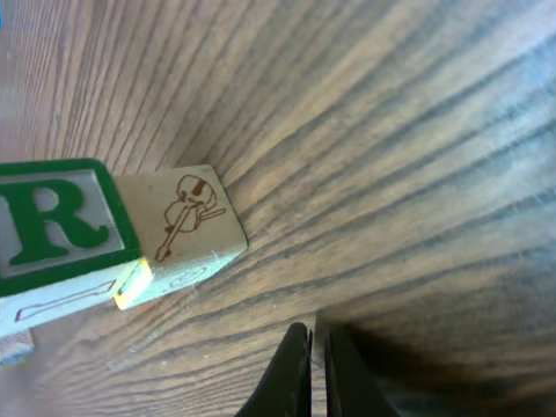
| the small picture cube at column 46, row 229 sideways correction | 6.0 cm left |
